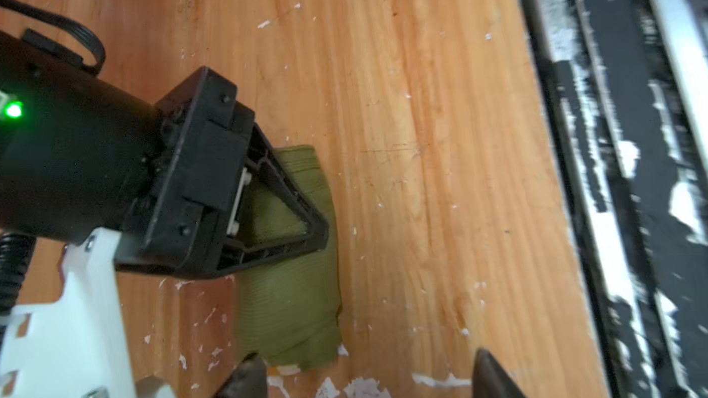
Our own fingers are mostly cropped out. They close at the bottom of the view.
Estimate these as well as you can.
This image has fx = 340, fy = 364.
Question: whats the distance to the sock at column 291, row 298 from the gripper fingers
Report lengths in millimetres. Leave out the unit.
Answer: 87

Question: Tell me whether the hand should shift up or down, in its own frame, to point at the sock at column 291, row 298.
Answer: down

